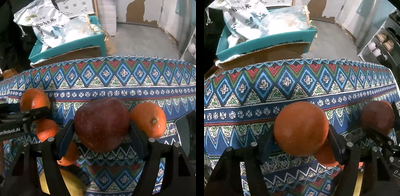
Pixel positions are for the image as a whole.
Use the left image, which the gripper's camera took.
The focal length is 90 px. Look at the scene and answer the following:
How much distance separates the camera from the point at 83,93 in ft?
0.599

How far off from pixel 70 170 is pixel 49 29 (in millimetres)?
505

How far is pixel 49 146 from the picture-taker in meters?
0.063

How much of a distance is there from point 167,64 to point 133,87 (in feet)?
0.362

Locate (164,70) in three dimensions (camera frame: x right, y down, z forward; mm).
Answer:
(150, -63, 164)

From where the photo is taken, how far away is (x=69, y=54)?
13.62 inches

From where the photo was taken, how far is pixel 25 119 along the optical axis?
0.083m

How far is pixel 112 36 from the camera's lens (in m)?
0.868

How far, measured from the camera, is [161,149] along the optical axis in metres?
0.054

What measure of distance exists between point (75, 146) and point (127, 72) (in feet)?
0.549

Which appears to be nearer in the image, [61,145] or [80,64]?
[61,145]

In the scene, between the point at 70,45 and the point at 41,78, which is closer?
the point at 41,78

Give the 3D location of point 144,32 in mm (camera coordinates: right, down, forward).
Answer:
(607, -874, 894)

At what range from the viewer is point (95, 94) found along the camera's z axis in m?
0.179

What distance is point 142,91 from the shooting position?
6.61 inches

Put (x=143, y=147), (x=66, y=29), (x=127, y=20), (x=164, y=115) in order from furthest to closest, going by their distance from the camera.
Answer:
(x=127, y=20), (x=66, y=29), (x=164, y=115), (x=143, y=147)

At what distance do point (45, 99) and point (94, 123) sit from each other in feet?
0.376
